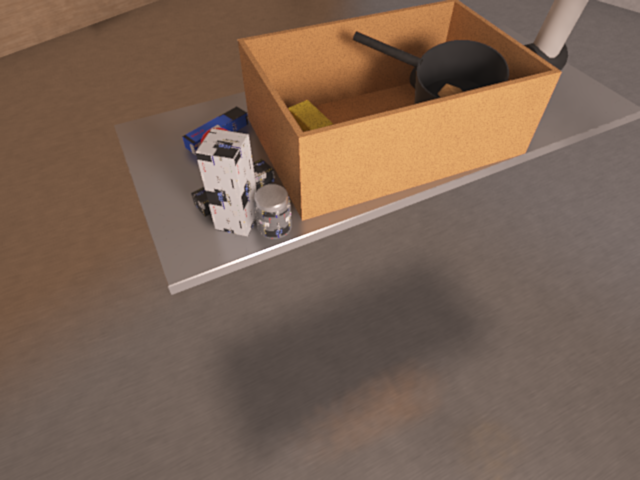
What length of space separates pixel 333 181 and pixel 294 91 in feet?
1.290

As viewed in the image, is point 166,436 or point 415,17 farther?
point 166,436

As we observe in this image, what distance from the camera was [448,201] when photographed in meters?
1.963

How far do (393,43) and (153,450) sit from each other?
133.0 cm

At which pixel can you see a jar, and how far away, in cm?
(272, 211), 87.4 cm

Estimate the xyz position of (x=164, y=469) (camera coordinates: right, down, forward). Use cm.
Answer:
(-44.0, 65.0, 127.0)

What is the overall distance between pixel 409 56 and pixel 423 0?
8.821ft

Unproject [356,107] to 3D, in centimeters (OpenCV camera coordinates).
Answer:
(10.1, -36.8, 124.5)

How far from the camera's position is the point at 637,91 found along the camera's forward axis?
253.3 cm

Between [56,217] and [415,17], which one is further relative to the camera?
[56,217]

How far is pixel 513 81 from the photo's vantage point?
3.057 ft

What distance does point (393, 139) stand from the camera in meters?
0.905

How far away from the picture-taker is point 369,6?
3.232m

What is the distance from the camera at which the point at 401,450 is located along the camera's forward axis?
1306mm

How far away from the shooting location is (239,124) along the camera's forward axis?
117.2cm

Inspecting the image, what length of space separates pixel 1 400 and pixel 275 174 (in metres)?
1.146

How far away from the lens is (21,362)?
147.4 cm

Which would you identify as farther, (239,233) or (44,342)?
(44,342)
